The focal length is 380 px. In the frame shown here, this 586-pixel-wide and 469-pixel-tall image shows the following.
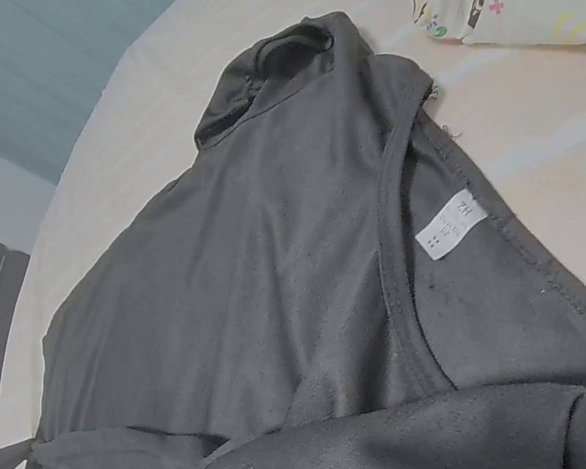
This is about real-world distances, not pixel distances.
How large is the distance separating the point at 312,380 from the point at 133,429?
18.1cm

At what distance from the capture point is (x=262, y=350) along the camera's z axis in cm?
19.8

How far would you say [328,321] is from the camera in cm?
17.0

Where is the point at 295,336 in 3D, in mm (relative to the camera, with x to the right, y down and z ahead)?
(0, 49, 183)

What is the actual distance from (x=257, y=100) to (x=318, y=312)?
0.665 feet

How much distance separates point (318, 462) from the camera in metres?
0.129

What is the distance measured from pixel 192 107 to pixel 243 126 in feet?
0.581

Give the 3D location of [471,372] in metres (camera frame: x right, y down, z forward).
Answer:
(0.065, 0.052, 0.125)

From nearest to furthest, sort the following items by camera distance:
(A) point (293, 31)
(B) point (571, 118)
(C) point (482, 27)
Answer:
(B) point (571, 118) < (C) point (482, 27) < (A) point (293, 31)

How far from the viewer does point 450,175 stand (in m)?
0.169

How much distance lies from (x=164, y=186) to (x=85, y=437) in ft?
0.793

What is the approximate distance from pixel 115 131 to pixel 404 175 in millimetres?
693

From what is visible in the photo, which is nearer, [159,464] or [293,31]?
[159,464]

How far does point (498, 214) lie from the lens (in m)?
0.145

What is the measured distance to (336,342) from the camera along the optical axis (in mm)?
159

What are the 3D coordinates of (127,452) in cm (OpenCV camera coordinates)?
(-13.2, 15.2, 25.8)

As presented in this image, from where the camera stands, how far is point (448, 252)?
0.154 metres

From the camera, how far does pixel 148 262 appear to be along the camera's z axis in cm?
34.8

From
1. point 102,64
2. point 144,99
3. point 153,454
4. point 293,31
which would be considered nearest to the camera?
point 153,454

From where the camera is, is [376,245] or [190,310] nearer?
[376,245]

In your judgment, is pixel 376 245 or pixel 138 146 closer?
pixel 376 245

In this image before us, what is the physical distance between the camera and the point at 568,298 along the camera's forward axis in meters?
0.110

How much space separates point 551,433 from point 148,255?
1.115ft
